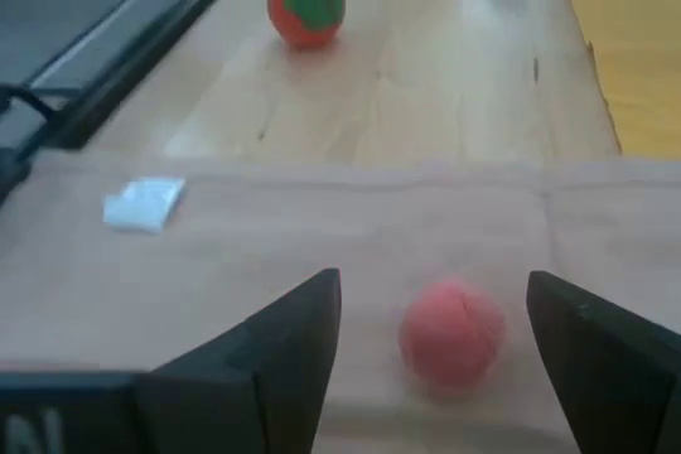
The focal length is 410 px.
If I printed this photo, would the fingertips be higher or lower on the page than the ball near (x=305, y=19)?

Lower.

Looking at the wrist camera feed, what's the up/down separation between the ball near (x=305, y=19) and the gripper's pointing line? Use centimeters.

8.3 centimetres up.

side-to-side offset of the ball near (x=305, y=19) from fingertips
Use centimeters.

6.5 centimetres left.

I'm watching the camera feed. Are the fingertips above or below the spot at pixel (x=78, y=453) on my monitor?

Above.

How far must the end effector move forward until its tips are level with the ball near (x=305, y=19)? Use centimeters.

16.1 centimetres.

